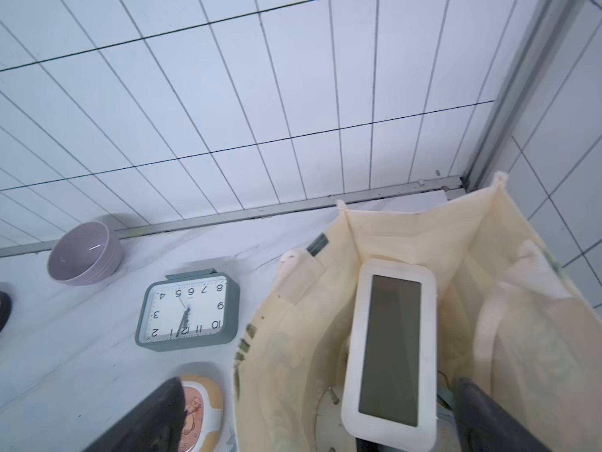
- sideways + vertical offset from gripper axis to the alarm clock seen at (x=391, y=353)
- right: 5.8 centimeters, down: 8.8 centimeters
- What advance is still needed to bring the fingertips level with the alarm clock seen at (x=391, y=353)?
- 9.5 centimeters
